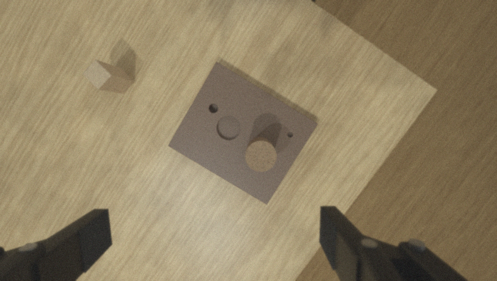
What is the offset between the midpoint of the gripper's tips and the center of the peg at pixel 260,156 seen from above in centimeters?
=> Approximately 2.7 cm.
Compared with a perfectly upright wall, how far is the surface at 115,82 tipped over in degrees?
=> Approximately 0 deg.
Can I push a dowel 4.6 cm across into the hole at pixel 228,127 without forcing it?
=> Nope.
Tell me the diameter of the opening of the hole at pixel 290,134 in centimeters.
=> Approximately 0.7 cm.
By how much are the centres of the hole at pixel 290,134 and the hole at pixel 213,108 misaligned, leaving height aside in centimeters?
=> Approximately 10.3 cm.
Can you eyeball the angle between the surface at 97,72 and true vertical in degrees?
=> Approximately 90 deg.
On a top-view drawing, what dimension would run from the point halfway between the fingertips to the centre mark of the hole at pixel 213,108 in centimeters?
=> Approximately 6.9 cm.
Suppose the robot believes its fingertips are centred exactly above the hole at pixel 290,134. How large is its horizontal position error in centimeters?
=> Approximately 7.0 cm.
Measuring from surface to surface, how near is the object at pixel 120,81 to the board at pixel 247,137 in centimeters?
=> Approximately 8.1 cm.
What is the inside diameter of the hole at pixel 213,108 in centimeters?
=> Approximately 1.2 cm.
